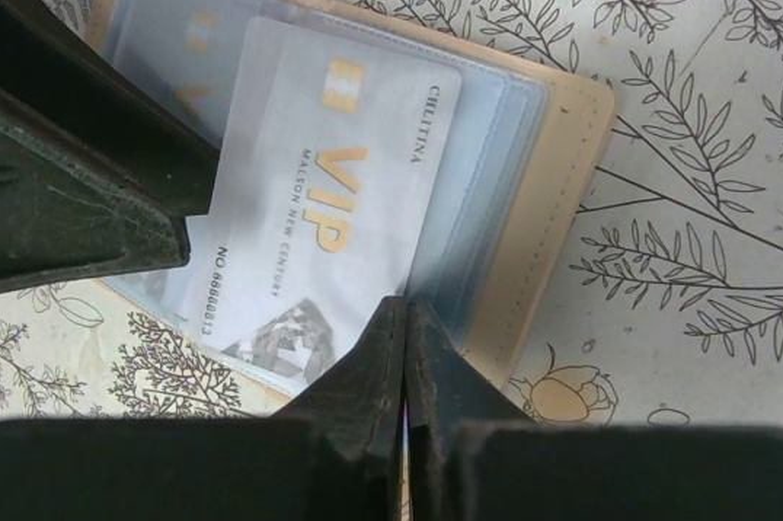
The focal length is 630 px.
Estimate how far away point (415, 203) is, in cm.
14.8
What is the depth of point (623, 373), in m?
0.140
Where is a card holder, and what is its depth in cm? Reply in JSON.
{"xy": [179, 3], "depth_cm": 17.6}
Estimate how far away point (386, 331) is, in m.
0.119
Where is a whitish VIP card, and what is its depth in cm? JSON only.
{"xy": [338, 117], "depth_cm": 15.3}
